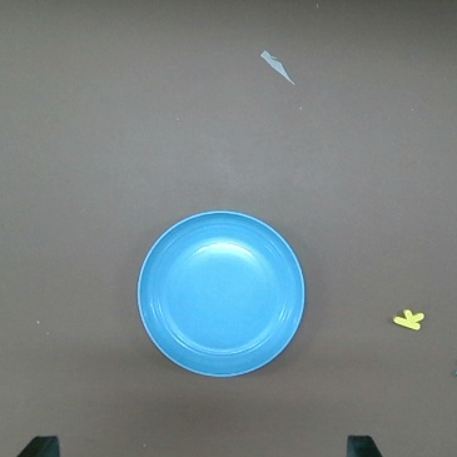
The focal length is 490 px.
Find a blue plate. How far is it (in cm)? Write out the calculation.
Position in the image: (222, 279)
Edges: (138, 294), (303, 294)
Apparent size = 303 - 138 = 165 px
Real size ≈ 19.6 cm
Distance = focal length × real size / apparent size = 490 × 19.6 / 165 = 58.2 cm
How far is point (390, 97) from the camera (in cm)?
59.4
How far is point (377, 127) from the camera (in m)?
0.595
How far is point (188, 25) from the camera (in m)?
0.588
